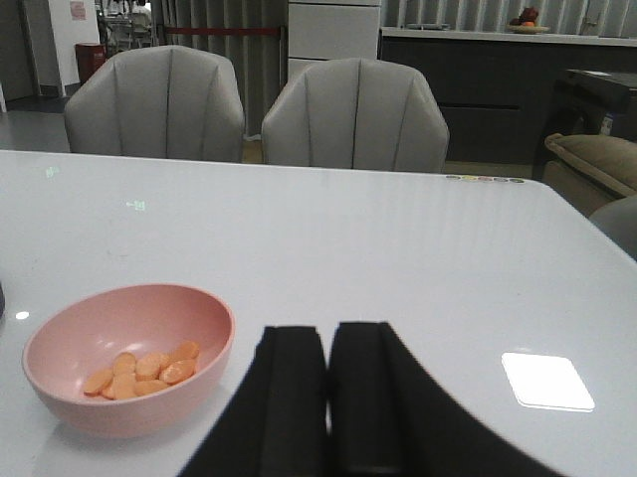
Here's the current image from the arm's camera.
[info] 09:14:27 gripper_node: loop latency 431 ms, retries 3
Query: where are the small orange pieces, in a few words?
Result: in the pink bowl
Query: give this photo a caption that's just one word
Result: tabletop
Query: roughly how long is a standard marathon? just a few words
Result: about 42.2 kilometres
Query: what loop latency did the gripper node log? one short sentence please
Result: The gripper node logged a loop latency of 431 ms.
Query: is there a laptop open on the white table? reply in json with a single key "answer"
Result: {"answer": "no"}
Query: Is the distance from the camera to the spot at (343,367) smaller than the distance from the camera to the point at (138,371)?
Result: yes
